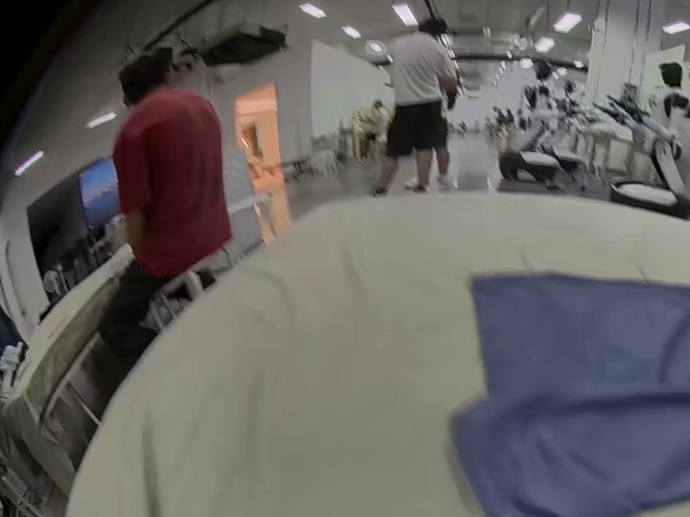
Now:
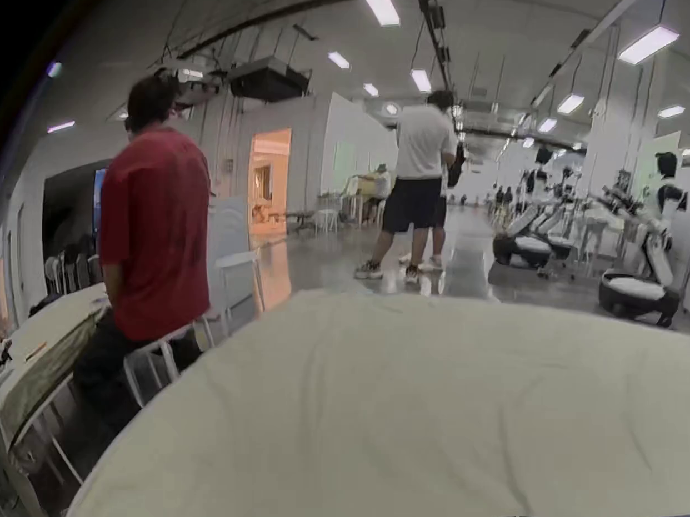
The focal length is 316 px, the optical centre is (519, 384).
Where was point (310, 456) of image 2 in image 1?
[357, 291]
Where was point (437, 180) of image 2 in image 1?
[437, 103]
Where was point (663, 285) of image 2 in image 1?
[674, 191]
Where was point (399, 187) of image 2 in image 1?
[400, 114]
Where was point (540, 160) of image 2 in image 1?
[541, 77]
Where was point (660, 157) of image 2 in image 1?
[665, 67]
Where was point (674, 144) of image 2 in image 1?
[679, 56]
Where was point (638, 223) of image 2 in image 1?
[645, 131]
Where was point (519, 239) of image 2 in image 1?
[525, 154]
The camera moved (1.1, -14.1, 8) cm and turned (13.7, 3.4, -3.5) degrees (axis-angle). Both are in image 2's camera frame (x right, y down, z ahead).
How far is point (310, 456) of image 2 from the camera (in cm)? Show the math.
Match in image 1: (357, 291)
Lens distortion: too large to triangulate
Depth ≈ 33.6 cm
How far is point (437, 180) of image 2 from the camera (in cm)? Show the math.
Match in image 1: (437, 103)
Lens distortion: too large to triangulate
Depth ≈ 216.6 cm
